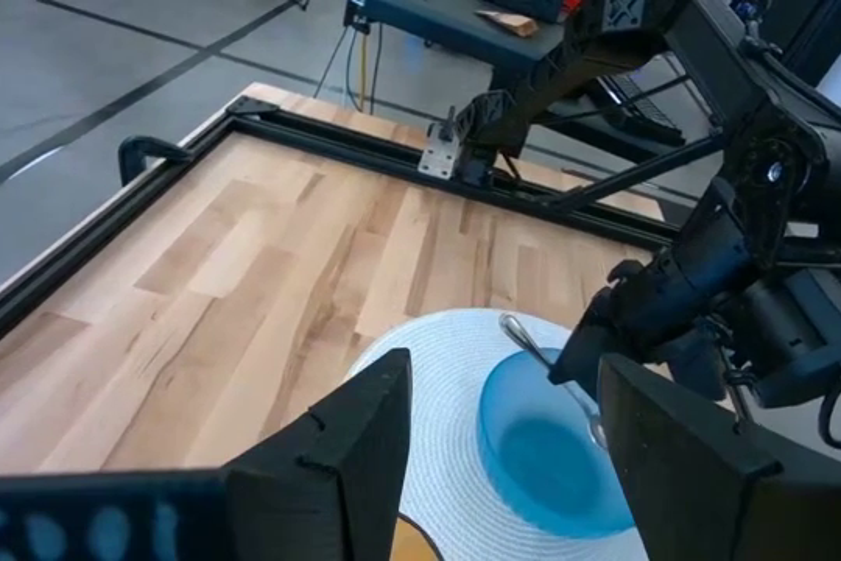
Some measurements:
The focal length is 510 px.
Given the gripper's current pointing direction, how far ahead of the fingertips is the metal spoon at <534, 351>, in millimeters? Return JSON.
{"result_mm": 335}

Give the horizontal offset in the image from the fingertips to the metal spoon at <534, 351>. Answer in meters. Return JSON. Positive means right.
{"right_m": 0.055}

